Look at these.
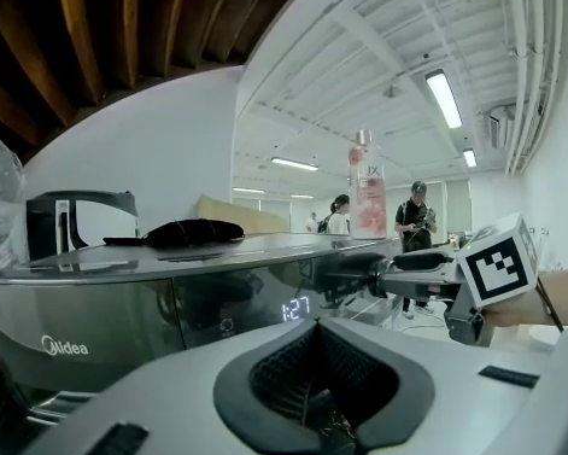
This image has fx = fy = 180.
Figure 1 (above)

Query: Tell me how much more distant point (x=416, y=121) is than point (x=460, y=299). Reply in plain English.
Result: Roughly 2.0 meters farther from the camera.
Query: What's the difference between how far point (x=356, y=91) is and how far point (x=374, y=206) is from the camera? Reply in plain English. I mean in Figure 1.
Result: Roughly 1.5 meters.
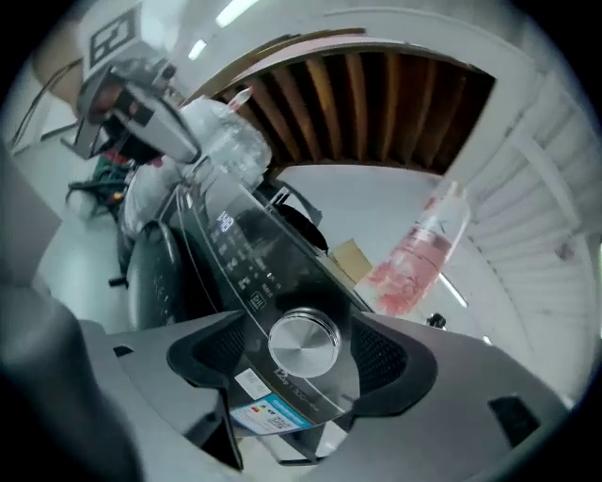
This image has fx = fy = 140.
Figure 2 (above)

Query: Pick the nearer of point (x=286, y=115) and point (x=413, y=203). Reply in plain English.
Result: Point (x=286, y=115) is closest.
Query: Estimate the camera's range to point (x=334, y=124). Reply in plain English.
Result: Point (x=334, y=124) sits about 1.1 meters away.
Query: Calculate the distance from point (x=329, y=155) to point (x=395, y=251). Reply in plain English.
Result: ~1.8 meters
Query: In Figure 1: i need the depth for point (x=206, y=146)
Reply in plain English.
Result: 1.4 meters from the camera.
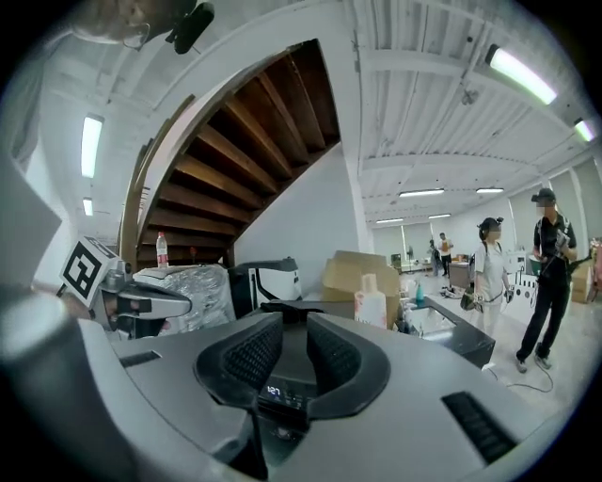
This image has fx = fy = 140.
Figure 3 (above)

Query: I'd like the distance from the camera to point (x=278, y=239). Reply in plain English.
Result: Roughly 1.8 meters.
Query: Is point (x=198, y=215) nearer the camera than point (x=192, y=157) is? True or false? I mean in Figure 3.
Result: false
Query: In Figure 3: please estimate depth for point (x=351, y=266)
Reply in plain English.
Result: Depth: 1.1 meters.
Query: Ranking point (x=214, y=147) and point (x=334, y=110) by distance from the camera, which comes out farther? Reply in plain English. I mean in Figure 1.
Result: Point (x=334, y=110) lies farther out.
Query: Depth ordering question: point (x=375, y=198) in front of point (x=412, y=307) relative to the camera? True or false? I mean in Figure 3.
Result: false
